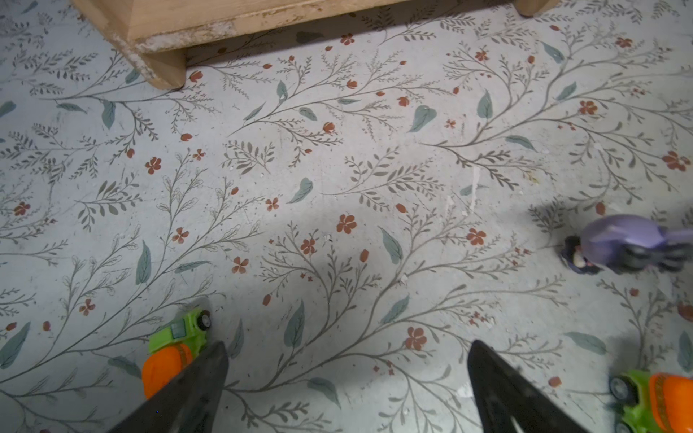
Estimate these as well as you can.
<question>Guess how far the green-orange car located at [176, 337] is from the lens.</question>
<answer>About 6.3 inches</answer>
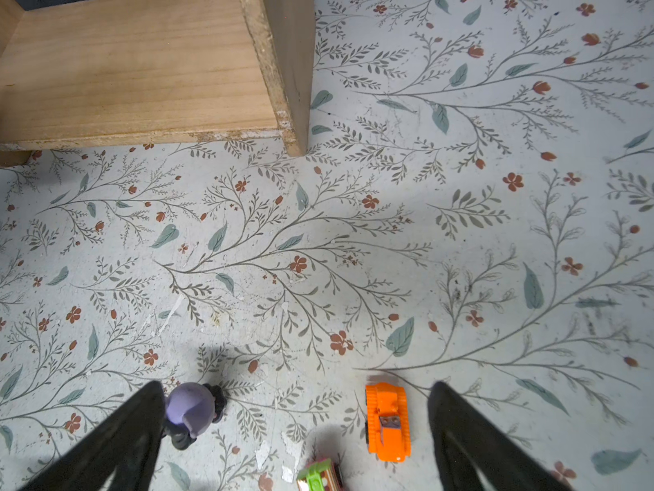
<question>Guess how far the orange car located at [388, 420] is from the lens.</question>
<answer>About 7.8 inches</answer>
